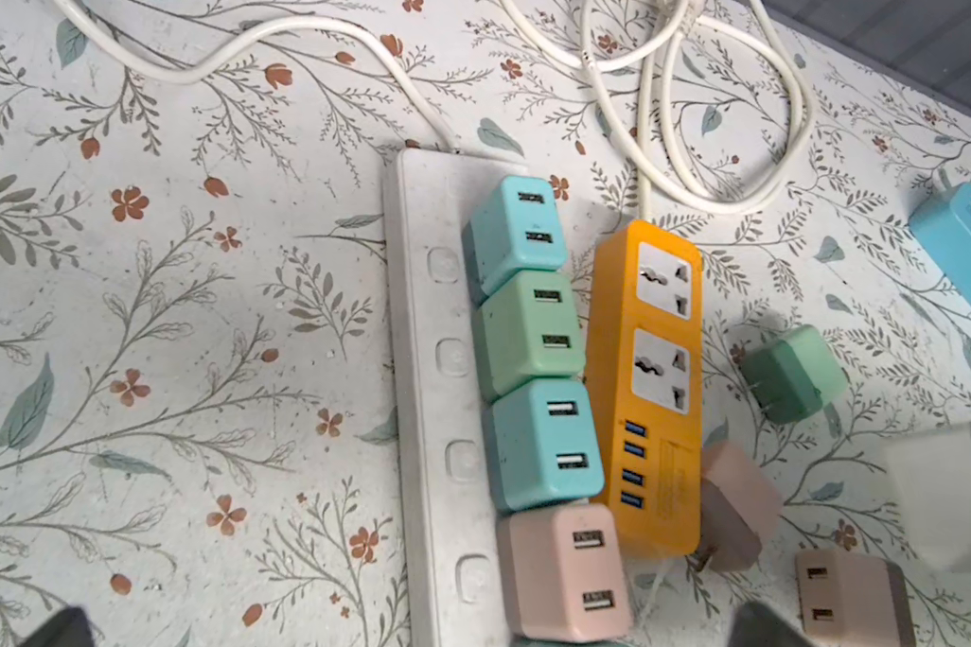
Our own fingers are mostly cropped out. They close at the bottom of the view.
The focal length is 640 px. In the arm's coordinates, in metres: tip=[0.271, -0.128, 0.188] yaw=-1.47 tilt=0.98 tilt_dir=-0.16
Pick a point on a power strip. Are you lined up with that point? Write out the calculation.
Power strip: pixel (432, 397)
Going straight down, the gripper lands at: (247, 623)
Offset right in the image: about 0.065 m
Offset up in the image: about 0.081 m
Image right, in the arm's axes = (cos(yaw), sin(yaw)) = (cos(-1.47), sin(-1.47)) = (0.101, -0.995)
Image up, in the arm's axes = (-sin(yaw), cos(yaw)) = (0.995, 0.101)
Move = offset right * image right + offset up * image up = 0.065 * (0.101, -0.995) + 0.081 * (0.995, 0.101) = (0.087, -0.056) m
Target = tip + move = (0.271, -0.128) + (0.087, -0.056) = (0.358, -0.184) m
Length of the move = sqrt(0.087^2 + (-0.056)^2) = 0.103 m
Lined up (within 0.02 m)? 0.103 >= 0.02, so no
